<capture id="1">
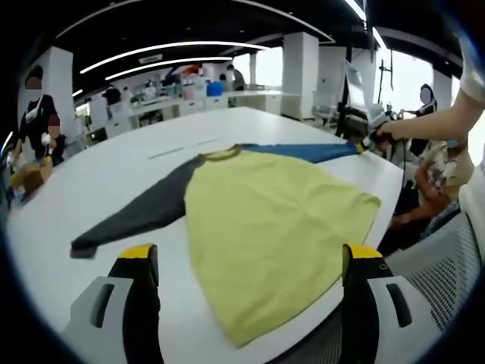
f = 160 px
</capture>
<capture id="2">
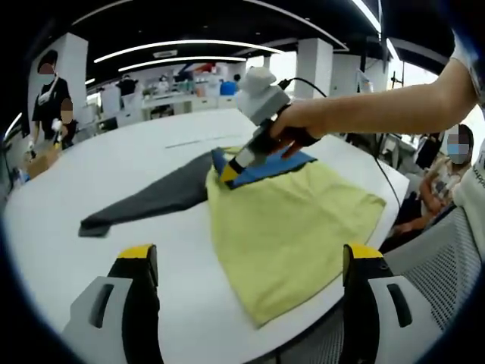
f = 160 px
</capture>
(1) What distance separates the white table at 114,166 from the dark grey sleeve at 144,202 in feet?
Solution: About 0.9 ft.
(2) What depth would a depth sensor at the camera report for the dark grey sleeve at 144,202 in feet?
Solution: About 0.9 ft.
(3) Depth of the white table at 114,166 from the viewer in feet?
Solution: About 1.2 ft.
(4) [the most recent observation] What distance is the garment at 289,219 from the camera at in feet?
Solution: About 0.8 ft.
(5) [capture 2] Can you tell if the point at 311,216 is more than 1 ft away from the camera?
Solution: No.
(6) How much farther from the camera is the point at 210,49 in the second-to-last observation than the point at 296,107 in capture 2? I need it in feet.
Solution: 13.9 ft.
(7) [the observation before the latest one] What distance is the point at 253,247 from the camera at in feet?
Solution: About 0.7 ft.
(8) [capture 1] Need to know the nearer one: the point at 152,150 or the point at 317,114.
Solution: The point at 152,150.
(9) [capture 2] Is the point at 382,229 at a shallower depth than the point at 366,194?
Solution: Yes.
